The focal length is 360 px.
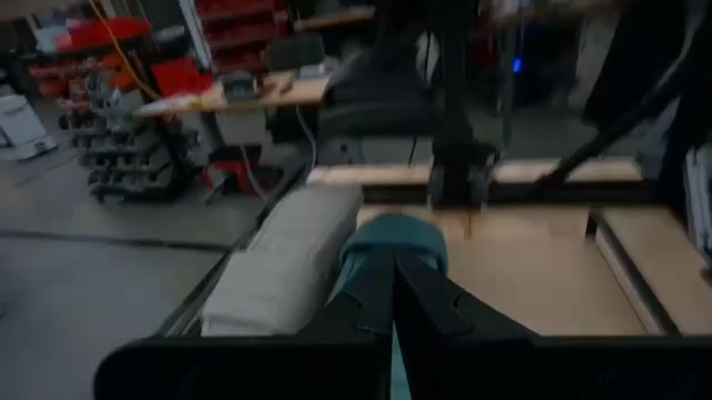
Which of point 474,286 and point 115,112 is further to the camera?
point 115,112

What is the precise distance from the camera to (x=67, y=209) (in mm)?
3623

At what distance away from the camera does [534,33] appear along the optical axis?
2985 millimetres

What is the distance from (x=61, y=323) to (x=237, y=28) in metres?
4.262

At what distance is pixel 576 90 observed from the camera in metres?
3.160

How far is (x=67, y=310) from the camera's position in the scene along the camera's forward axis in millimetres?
2291

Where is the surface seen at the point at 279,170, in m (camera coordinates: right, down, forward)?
(-0.740, -0.308, 3.383)

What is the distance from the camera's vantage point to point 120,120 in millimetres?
3000

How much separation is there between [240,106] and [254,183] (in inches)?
32.25

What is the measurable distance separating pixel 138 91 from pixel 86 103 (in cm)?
53.2

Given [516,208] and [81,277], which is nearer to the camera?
[516,208]

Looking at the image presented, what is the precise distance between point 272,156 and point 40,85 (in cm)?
199.6

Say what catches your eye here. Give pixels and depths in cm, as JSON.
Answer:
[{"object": "grey slipper", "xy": [278, 261], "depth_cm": 35.5}, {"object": "teal slipper", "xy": [392, 236], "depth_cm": 35.2}]

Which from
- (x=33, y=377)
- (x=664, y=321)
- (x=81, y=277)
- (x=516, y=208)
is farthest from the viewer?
(x=81, y=277)

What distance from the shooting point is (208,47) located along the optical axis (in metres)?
5.177

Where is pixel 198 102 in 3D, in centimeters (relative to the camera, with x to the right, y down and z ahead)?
(-120.8, -75.9, 270.3)

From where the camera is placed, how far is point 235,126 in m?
3.745

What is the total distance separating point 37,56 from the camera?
2.862 meters
